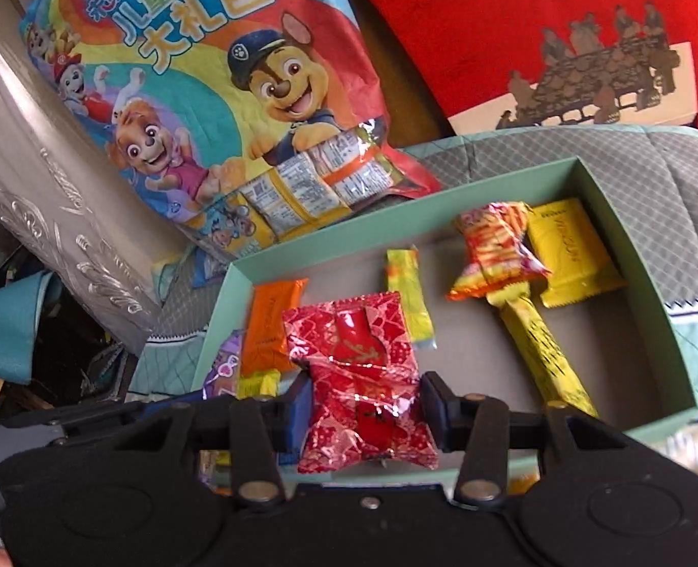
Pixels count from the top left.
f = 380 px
Has the spot at pixel (620, 413) got more than 100 mm of space between it and the camera? Answer yes or no. -> Yes.
Which would the camera see as farther away: the spot at pixel (57, 388) or the spot at pixel (101, 160)? -> The spot at pixel (57, 388).
Depth reading at the spot at pixel (544, 30)? Roughly is fine. -> 301 mm.
In this image, is the spot at pixel (408, 100) over 800 mm away from the camera? Answer yes or no. -> No.
